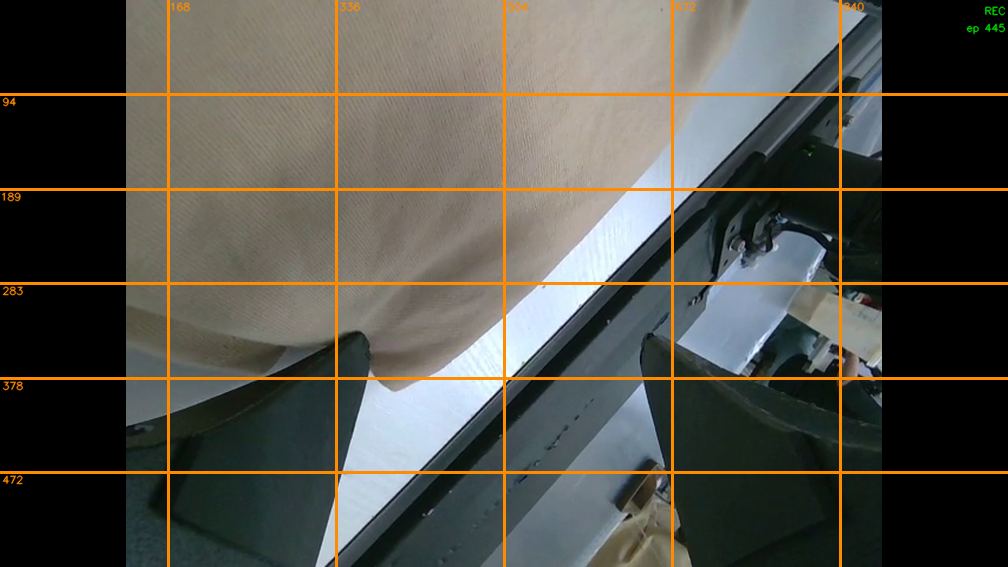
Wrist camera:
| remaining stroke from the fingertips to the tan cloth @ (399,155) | 28 millimetres |
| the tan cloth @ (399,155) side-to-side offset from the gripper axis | Left by 26 millimetres |
